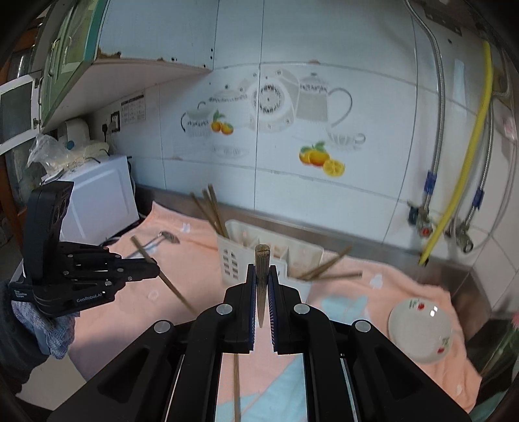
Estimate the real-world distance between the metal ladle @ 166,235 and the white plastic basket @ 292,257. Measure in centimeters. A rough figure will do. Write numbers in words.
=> thirty-seven centimetres
